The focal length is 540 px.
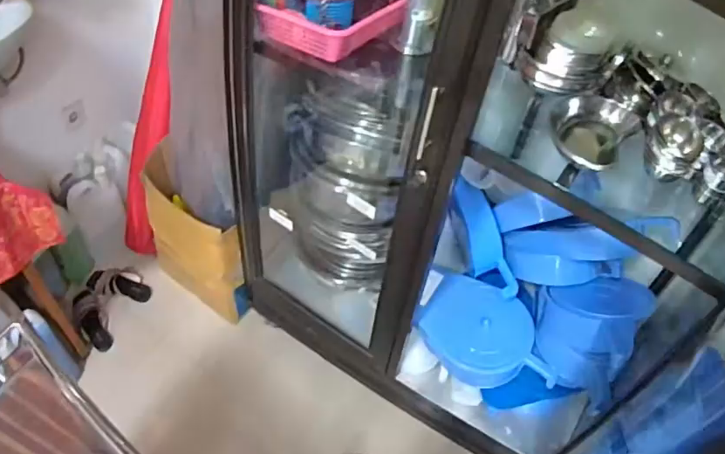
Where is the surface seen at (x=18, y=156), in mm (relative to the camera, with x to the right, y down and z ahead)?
(-1111, -235, 1451)

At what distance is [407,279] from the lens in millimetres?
1046

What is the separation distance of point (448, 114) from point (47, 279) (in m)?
1.409

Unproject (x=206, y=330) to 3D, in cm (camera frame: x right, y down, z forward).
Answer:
(-51.9, 32.7, 169.2)

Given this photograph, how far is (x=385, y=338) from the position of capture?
128.0 cm

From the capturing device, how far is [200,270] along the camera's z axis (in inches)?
61.76

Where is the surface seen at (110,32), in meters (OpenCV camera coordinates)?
(-0.851, -0.636, 1.553)

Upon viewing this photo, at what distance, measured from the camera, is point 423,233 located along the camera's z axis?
3.110 feet

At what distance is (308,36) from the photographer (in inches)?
34.80

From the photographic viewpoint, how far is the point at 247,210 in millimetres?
1304

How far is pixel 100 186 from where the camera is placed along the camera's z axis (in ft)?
5.570

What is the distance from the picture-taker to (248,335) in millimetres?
1691

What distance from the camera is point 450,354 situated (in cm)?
126.0
